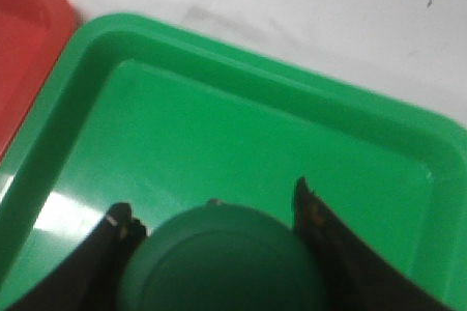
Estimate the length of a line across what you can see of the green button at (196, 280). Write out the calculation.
Real size ≈ 3.5 cm
Endpoints: (120, 280), (321, 280)
Size in the image = 321 - 120 = 201 px
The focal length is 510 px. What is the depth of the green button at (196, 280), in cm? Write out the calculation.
Distance = focal length · real size / size in the image = 510 · 3.5 / 201 = 8.9 cm
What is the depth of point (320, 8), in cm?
35.5
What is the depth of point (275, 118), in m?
0.326
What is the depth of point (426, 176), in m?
0.311
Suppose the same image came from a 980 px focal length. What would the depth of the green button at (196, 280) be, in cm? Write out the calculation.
Distance = focal length · real size / size in the image = 980 · 3.5 / 201 = 17.1 cm
